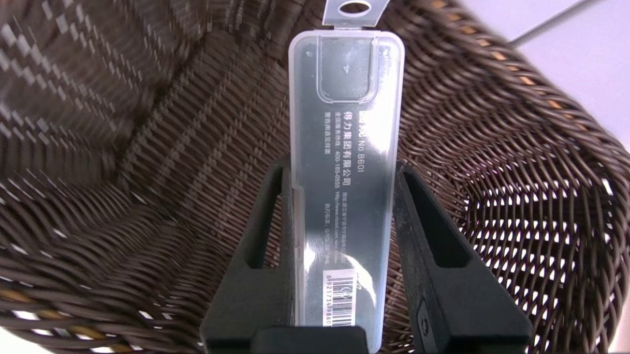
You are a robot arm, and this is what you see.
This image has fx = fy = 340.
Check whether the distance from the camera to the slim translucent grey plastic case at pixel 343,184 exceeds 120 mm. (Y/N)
Y
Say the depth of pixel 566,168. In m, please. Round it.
0.20 m
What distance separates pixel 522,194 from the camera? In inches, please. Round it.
9 in
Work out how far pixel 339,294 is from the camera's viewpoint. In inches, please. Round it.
7 in
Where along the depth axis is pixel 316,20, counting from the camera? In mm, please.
193 mm
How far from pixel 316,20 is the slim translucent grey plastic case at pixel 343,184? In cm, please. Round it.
10 cm
